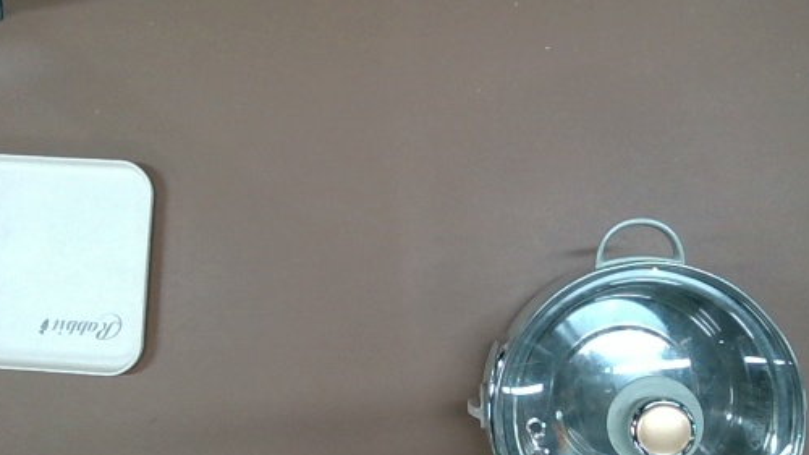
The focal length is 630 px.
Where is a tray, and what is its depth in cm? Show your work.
Pixel: (52, 266)
Opposite edges: (48, 370), (60, 157)
Span in pixels = √((60 − 48)² + (370 − 157)²) = 213 px
Physical span ≈ 22.2 cm
Distance = focal length × physical span / span in pixels = 630 × 22.2 / 213 = 65.7 cm
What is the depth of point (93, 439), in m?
0.65
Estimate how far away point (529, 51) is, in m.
0.64
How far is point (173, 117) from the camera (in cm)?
65.1
